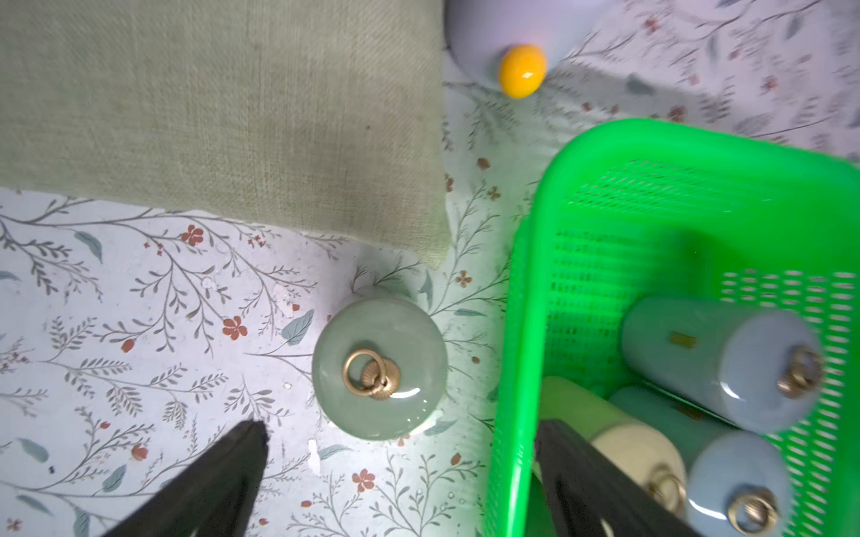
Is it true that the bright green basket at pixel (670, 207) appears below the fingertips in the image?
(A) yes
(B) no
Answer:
B
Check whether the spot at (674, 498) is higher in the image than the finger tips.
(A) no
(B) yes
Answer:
A
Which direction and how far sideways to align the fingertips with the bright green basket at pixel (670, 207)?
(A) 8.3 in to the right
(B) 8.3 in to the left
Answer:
A
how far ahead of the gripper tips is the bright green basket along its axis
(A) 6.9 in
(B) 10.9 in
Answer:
A
